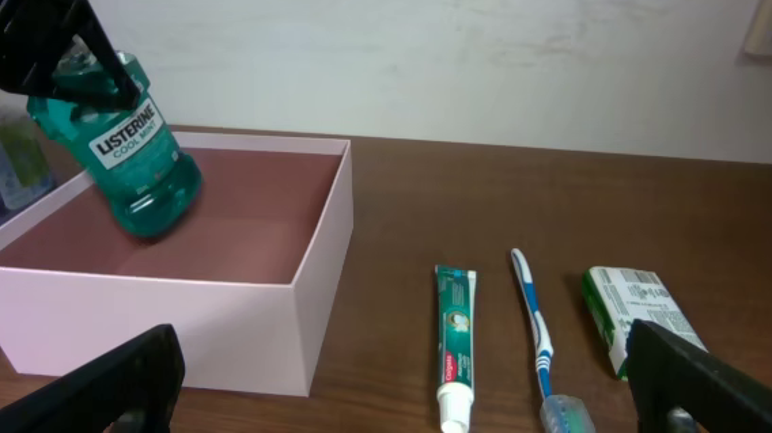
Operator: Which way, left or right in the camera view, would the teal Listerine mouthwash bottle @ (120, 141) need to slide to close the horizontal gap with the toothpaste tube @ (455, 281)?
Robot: right
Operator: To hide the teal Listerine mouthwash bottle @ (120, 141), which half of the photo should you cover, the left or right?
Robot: left
